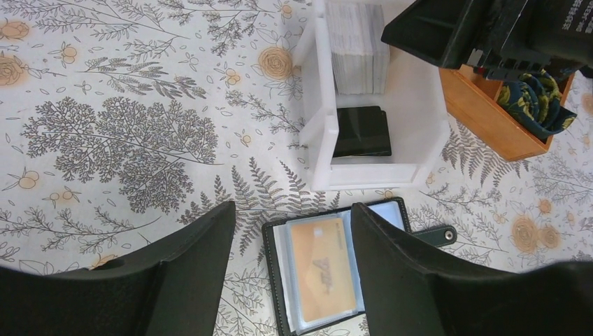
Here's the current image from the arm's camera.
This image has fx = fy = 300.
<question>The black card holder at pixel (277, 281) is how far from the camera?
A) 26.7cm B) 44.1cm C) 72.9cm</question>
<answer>A</answer>
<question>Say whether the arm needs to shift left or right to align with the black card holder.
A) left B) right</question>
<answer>A</answer>
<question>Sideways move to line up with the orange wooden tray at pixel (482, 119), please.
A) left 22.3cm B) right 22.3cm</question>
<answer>B</answer>
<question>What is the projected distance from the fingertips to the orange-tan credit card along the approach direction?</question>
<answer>2.2cm</answer>
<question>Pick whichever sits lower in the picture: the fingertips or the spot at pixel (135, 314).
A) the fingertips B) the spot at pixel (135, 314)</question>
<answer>B</answer>
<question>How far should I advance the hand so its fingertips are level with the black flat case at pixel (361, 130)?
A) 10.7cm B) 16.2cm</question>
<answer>B</answer>
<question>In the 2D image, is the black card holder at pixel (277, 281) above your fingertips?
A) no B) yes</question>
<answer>A</answer>
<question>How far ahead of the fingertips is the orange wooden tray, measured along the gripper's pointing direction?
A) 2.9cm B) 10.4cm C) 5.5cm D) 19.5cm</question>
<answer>D</answer>
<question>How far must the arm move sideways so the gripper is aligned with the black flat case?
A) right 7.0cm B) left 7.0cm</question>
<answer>A</answer>
